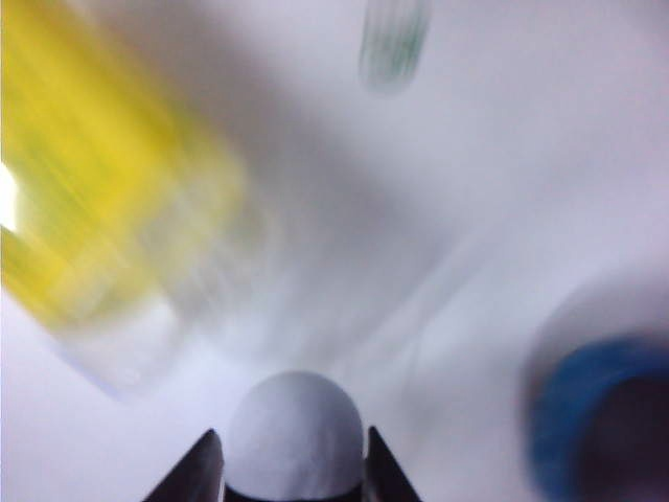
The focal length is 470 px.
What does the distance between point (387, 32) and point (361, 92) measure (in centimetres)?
1.9

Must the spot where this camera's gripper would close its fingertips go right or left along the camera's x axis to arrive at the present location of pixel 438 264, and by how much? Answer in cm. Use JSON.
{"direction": "right", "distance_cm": 4.0}

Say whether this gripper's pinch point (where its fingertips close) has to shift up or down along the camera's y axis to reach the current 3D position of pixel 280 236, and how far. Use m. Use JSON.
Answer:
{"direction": "up", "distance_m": 0.041}

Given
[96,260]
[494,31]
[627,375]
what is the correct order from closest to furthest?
1. [96,260]
2. [627,375]
3. [494,31]

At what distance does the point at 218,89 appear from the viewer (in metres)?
0.150

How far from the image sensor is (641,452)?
0.117m

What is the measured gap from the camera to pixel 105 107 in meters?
0.097

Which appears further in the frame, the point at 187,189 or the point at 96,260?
the point at 187,189

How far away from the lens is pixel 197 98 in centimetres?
15.1

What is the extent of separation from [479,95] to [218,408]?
12.8cm

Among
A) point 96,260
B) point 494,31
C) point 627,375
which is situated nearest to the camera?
point 96,260

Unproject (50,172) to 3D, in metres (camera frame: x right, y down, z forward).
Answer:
(-0.058, -0.015, 0.095)

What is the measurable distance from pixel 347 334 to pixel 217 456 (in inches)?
2.63

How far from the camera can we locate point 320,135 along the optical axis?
0.488ft

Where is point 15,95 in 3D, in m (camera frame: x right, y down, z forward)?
(-0.065, -0.031, 0.094)

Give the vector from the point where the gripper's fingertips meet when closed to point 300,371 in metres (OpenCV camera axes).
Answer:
(-0.004, 0.002, 0.057)

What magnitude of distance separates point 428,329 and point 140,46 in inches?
5.02

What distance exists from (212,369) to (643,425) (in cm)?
12.2

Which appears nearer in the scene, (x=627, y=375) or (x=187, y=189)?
(x=627, y=375)

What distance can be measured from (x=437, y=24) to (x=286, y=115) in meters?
0.053

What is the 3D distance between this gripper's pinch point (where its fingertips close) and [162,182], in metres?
0.058

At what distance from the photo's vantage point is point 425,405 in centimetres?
15.1

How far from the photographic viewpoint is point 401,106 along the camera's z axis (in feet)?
0.480

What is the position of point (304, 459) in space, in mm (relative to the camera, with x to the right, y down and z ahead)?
(-7, 40, 90)

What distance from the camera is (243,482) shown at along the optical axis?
8.9cm

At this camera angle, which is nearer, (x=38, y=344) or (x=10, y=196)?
(x=10, y=196)

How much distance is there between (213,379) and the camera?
0.510ft
